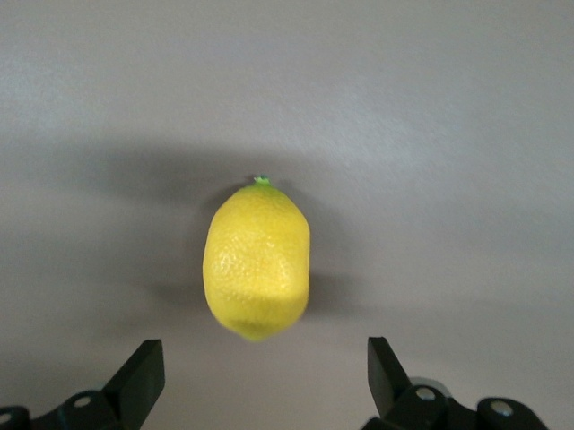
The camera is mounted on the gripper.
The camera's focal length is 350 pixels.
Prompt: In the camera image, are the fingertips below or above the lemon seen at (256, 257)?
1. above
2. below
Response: 2

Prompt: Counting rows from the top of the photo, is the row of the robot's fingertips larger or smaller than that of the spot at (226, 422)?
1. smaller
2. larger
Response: 1

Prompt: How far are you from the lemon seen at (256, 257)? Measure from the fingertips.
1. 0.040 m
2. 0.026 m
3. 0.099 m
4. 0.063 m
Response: 1

